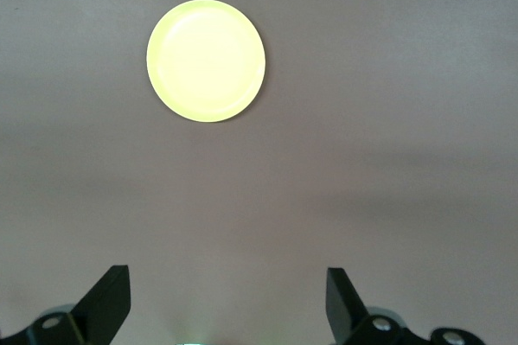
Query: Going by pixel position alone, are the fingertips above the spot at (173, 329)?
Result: yes
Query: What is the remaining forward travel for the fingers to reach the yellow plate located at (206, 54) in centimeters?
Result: 39.1 cm
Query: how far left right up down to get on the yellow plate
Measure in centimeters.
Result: 6.1 cm left; 17.5 cm up
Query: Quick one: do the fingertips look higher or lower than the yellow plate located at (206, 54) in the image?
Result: lower
